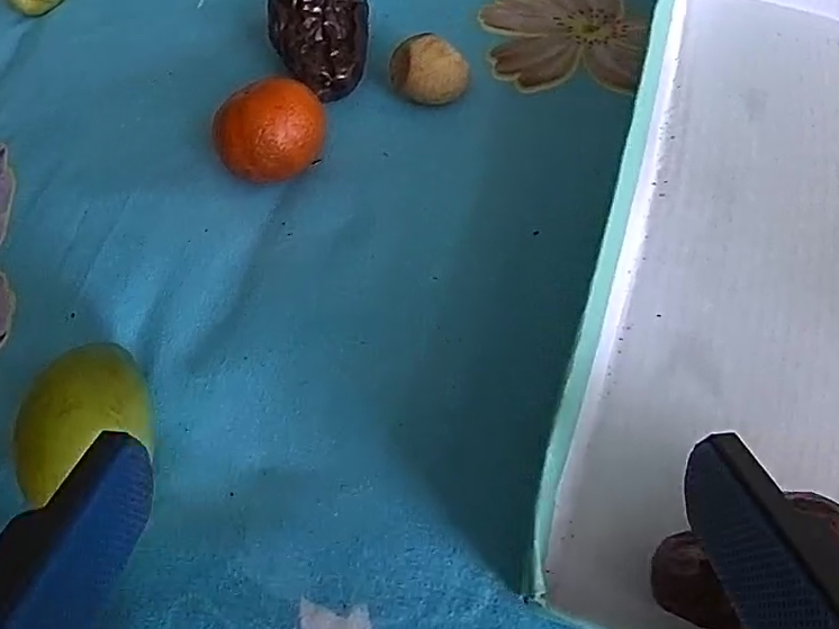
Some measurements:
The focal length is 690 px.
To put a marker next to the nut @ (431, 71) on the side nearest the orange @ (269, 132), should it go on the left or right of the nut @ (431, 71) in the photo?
Left
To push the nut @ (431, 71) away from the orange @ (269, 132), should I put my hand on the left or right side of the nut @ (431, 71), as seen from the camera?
Left
